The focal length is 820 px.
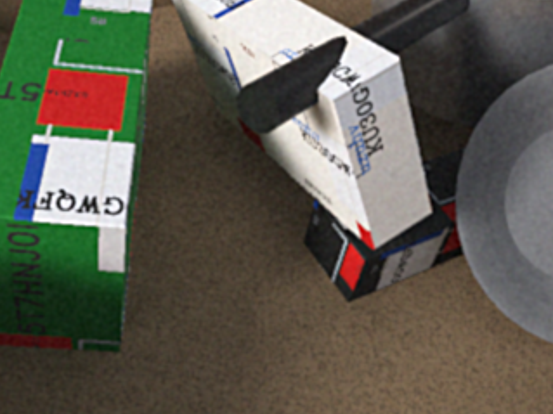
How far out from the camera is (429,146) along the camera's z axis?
529 mm

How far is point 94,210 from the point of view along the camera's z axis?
1.071 feet

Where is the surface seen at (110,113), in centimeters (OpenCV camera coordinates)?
(-7.5, -4.3, 36.6)

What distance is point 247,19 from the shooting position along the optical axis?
0.402 m

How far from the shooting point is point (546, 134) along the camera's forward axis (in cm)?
44.8

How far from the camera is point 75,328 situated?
374mm

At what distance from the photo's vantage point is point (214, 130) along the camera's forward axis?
0.506 meters

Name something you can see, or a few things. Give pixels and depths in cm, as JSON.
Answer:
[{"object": "box", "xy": [59, 172], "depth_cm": 33.7}, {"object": "pot", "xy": [484, 16], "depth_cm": 43.8}]

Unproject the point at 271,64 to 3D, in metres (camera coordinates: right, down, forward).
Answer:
(-0.003, -0.066, 0.376)

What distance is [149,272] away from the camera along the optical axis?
42.6 centimetres

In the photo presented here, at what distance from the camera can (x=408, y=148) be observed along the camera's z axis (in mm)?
369
